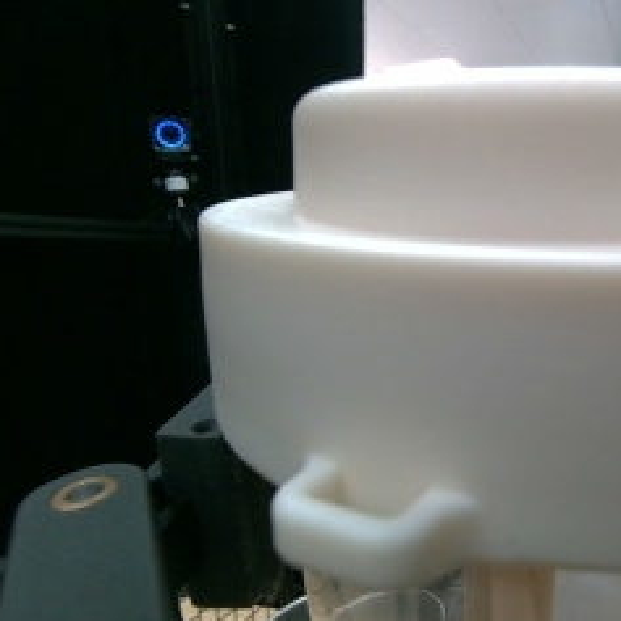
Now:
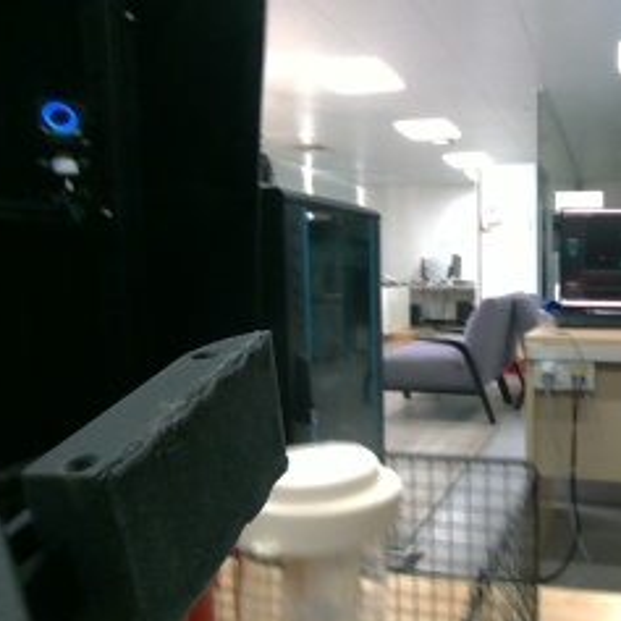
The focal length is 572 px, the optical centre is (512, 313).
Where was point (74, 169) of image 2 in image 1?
[185, 185]
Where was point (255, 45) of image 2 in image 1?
[354, 44]
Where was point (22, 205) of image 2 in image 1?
[139, 226]
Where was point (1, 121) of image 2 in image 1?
[118, 143]
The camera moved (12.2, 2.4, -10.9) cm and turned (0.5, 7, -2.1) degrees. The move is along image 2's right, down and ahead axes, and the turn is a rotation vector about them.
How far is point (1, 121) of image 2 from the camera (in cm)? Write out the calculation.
Match in image 1: (118, 143)
Lens distortion: small
Without the rotation = (118, 143) rotated by (-0.5, -7, 2.1) degrees = (14, 115)
Disparity in x = 14 - 1 = 13 px
Pixels from centre = 14 - 512 = -498 px
Depth = (focal length * move right - pixels from centre * move ahead) / disparity = (572 * 12.2 - (-498) * (-10.9)) / 13 = (6978.4 - 5428.2) / 13 = 1550.2 / 13 = 119.2 cm
